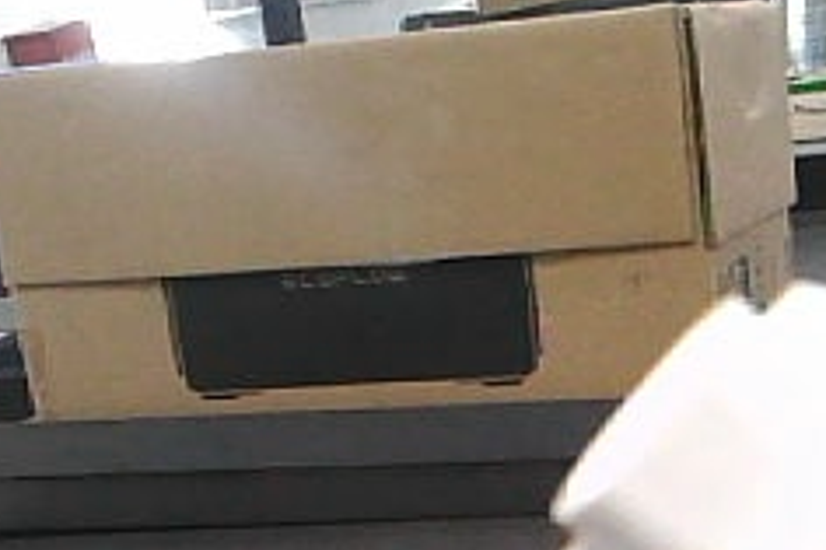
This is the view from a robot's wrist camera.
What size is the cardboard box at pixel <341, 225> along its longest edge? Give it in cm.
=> 49.2 cm
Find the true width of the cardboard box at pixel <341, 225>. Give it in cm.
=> 21.4 cm
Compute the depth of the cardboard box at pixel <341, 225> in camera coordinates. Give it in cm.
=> 102.0 cm
